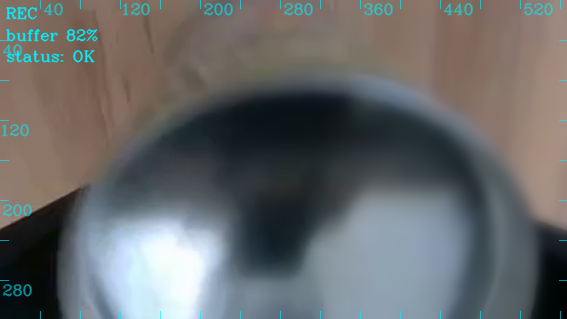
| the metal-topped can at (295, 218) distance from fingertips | 4 centimeters. |
